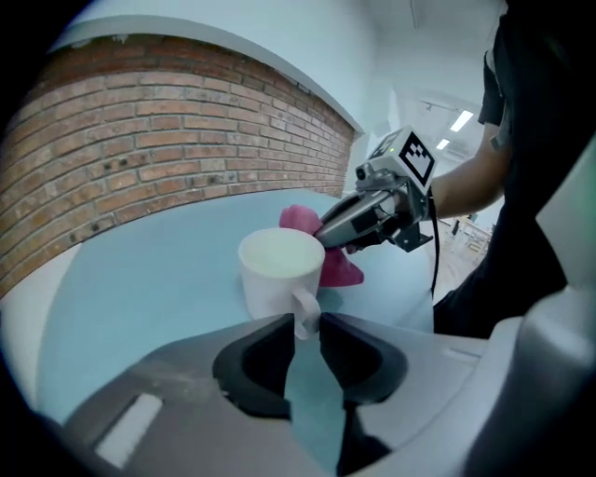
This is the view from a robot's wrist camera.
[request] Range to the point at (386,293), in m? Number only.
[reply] 0.202
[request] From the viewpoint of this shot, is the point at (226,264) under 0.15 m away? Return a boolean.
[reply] false
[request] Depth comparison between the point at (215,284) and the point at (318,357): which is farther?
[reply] point at (215,284)
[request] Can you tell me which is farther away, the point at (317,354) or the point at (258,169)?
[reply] point at (258,169)
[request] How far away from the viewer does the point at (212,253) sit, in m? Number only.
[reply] 0.244
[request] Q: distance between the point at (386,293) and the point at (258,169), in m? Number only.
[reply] 0.733
